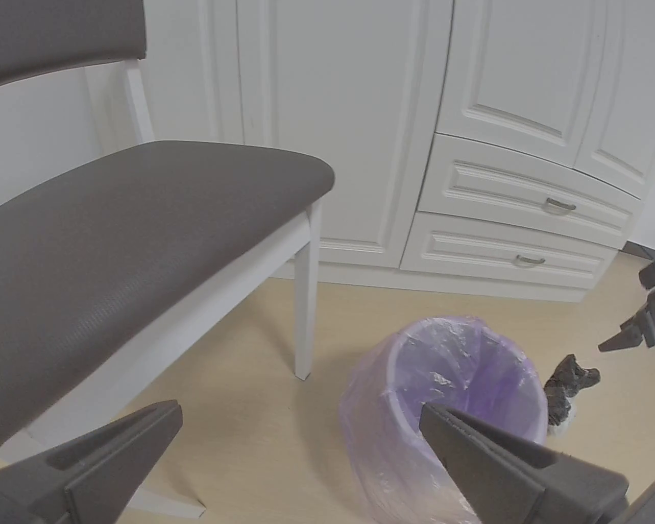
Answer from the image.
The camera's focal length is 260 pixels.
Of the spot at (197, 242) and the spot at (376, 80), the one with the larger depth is the spot at (376, 80).
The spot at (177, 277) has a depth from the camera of 13.0 cm.
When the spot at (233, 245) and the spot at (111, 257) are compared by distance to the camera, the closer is the spot at (111, 257).
